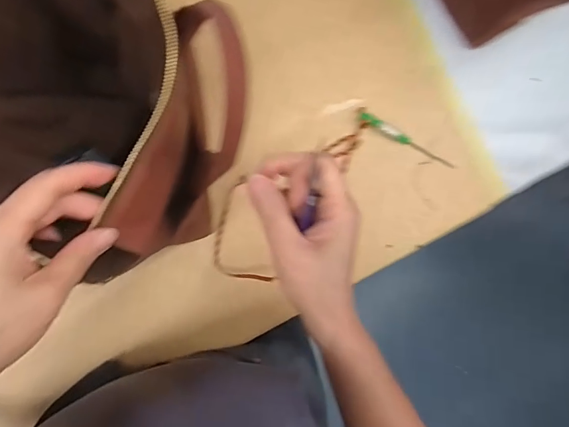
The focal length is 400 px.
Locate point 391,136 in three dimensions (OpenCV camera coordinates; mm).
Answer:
(126, -91, 473)

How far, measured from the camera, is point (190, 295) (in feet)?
1.51

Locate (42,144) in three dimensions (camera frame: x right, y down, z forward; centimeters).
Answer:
(-20.8, -5.9, 34.5)

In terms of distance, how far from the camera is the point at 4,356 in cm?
22.4

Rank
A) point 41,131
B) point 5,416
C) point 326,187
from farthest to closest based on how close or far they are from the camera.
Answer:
1. point 5,416
2. point 41,131
3. point 326,187

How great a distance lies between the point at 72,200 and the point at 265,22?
1.172 feet

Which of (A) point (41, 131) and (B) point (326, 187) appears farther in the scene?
(A) point (41, 131)

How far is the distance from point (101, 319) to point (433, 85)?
0.46 metres

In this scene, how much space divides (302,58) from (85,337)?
42.1cm

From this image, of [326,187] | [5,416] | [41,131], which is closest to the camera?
[326,187]

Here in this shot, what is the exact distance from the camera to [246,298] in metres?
0.46

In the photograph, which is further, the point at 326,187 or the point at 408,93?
the point at 408,93

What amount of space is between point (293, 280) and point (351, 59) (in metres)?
0.33

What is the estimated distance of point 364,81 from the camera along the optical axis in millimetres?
494

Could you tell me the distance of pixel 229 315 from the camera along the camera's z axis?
46.6cm

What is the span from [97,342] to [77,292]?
6.4 centimetres

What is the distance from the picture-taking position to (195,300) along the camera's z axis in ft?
1.51

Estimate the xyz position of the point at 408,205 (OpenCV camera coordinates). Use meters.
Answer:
(0.149, -0.009, 0.483)

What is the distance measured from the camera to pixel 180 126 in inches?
11.33

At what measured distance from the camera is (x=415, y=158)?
47.6cm

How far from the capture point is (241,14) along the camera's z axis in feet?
1.67

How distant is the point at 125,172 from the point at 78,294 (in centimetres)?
23.6

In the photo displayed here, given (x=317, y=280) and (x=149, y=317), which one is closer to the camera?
(x=317, y=280)
